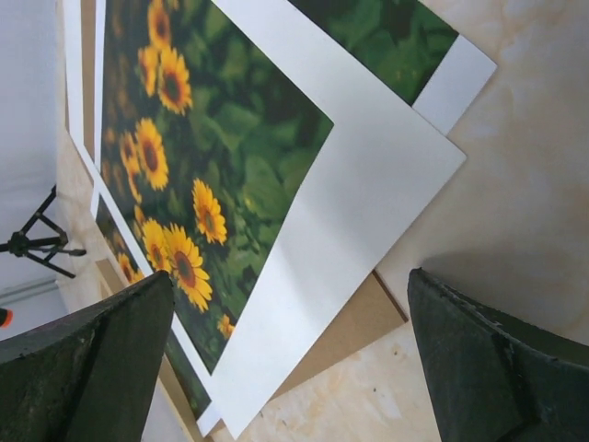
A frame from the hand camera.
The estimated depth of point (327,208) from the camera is 17.6 cm.
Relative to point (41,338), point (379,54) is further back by 5.4 cm.
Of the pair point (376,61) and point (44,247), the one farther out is point (44,247).
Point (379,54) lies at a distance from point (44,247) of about 69.2 cm.
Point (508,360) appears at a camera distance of 7.9 cm.
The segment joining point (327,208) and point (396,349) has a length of 6.7 cm.
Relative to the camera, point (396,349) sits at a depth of 16.6 cm.
